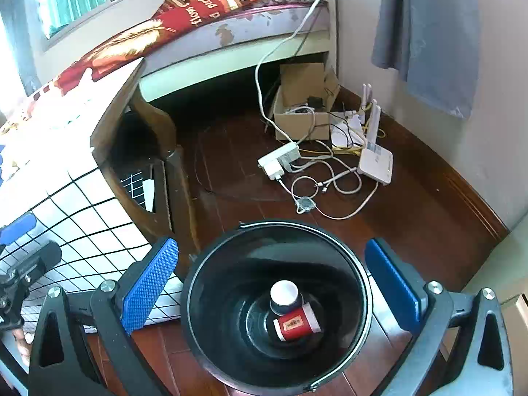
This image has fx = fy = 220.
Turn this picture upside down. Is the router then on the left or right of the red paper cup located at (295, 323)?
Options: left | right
left
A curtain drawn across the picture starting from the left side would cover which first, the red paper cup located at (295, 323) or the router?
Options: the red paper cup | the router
the red paper cup
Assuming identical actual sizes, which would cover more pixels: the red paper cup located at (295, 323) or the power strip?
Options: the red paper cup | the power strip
the red paper cup
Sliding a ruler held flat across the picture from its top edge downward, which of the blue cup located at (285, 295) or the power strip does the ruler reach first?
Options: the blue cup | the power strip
the power strip
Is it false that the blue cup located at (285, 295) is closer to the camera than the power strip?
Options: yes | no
no
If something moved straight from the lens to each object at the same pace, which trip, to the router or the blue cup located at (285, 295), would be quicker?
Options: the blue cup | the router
the blue cup
